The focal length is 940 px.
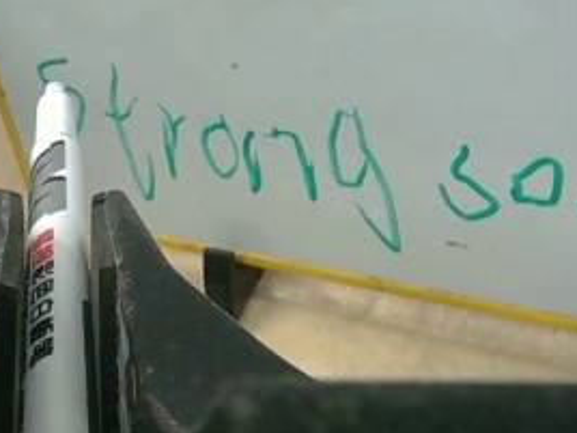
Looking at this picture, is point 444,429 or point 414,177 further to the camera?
point 414,177

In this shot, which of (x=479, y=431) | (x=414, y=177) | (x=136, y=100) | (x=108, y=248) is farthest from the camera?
(x=136, y=100)

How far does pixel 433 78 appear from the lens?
1.021 ft

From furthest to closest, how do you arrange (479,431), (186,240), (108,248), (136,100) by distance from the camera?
(186,240) → (136,100) → (108,248) → (479,431)

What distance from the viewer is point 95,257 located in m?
0.133

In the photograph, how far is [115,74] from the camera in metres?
0.370

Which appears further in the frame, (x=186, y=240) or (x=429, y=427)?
(x=186, y=240)

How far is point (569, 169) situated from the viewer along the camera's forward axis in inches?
12.28

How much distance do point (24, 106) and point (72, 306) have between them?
0.308 meters

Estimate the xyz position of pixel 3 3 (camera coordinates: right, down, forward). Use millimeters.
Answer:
(-119, -89, 373)

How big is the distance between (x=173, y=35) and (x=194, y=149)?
0.170 ft

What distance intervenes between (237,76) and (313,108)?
0.030m

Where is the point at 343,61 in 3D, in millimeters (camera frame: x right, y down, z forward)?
(17, -52, 321)

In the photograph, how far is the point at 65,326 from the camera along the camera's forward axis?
11.5 centimetres

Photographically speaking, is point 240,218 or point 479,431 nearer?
point 479,431

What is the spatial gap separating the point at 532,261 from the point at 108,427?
254 millimetres

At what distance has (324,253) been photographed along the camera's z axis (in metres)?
0.380

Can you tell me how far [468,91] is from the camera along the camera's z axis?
1.015 ft

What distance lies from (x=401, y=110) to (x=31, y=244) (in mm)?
209

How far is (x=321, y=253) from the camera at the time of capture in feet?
1.249

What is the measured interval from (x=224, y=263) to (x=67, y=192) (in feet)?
0.789

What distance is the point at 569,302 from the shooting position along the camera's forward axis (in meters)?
0.344

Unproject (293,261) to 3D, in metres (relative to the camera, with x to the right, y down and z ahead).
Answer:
(0.000, 0.018, 0.390)
